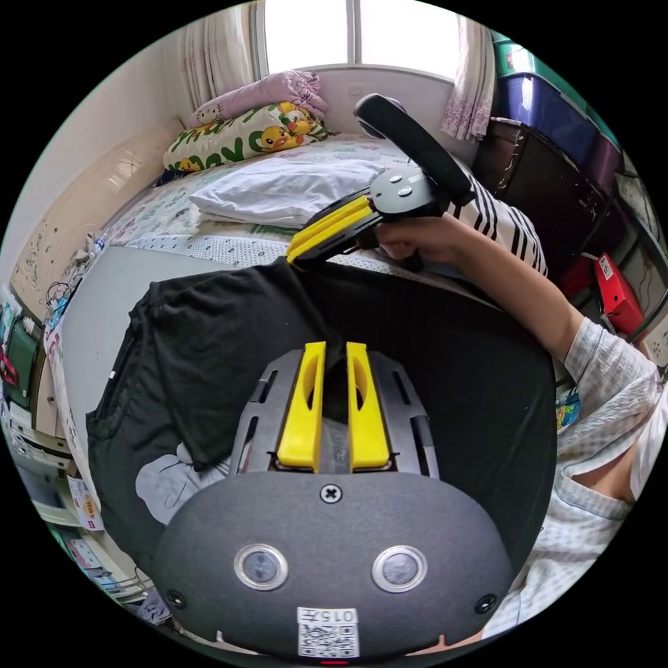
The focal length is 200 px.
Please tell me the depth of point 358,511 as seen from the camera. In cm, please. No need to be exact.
Approx. 4 centimeters
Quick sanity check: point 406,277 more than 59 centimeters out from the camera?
Nope
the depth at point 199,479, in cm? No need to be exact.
Approx. 15 centimeters
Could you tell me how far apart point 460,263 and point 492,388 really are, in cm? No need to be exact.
Approx. 15 centimeters
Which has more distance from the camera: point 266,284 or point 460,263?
Point 266,284
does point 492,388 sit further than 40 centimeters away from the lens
Nope
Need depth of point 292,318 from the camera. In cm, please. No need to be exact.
Approx. 22 centimeters
